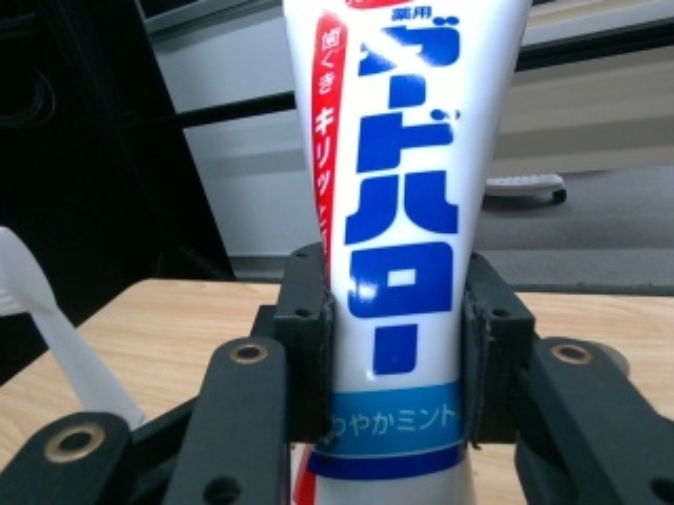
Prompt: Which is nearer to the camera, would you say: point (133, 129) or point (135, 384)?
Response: Closer: point (135, 384)

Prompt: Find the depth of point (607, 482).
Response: Maybe 5 centimetres.

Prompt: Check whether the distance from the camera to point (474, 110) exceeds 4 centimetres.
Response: yes

